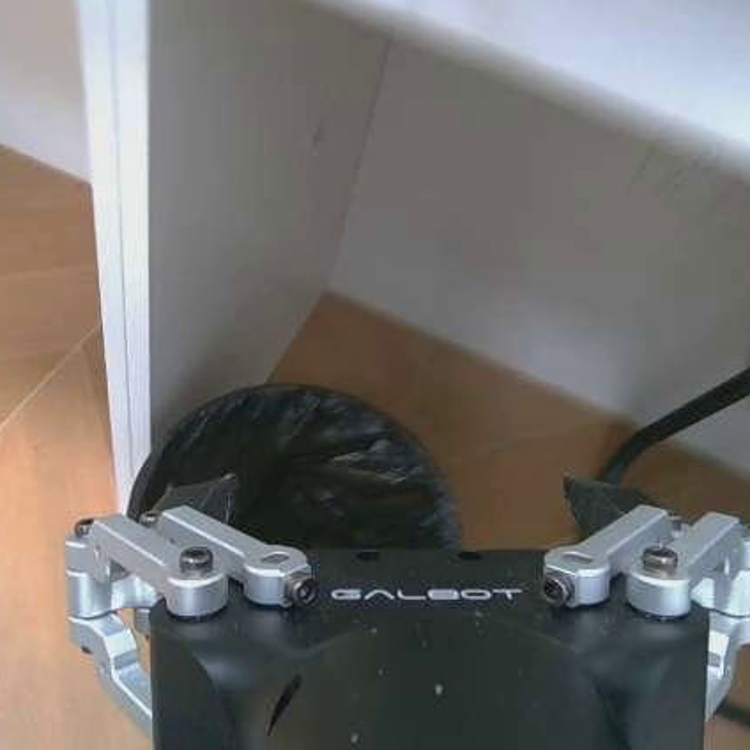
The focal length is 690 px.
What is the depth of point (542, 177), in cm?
86.3
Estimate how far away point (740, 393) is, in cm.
77.0
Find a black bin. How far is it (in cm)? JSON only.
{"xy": [299, 471], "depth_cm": 66.0}
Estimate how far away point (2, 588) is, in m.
0.705
